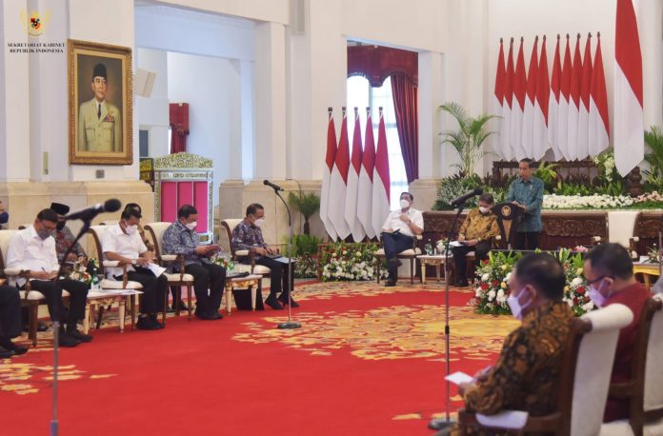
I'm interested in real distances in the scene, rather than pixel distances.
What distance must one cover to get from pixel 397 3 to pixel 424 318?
9.28 meters

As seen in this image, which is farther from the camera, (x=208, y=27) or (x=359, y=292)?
(x=208, y=27)

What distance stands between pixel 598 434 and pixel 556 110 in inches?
623

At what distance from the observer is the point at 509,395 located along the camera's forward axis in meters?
4.39

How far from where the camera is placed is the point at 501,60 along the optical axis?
67.2ft

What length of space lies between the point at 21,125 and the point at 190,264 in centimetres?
294

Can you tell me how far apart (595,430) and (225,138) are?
19776mm

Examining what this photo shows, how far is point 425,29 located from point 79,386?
13698 millimetres

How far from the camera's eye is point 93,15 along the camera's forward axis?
13648 mm

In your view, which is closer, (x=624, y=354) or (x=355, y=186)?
(x=624, y=354)

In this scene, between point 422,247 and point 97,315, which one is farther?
point 422,247

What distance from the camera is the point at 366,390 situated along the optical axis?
7.63 metres

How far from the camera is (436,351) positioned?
30.7 ft

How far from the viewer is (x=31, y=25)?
13.2m

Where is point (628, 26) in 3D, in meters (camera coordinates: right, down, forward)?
(4.74, -3.06, 17.06)

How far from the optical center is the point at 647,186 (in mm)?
18156

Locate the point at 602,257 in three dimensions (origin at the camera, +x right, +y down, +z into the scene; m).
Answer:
(1.29, 0.19, 5.09)

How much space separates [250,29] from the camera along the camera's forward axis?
19.4 metres

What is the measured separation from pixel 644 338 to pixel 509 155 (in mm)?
15511

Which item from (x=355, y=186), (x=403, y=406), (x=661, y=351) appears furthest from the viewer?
(x=355, y=186)

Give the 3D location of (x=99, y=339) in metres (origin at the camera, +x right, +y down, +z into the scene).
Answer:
(-2.28, 1.19, 10.48)

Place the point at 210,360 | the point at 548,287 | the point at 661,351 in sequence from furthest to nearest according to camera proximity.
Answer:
1. the point at 210,360
2. the point at 661,351
3. the point at 548,287

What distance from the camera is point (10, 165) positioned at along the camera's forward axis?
12961mm
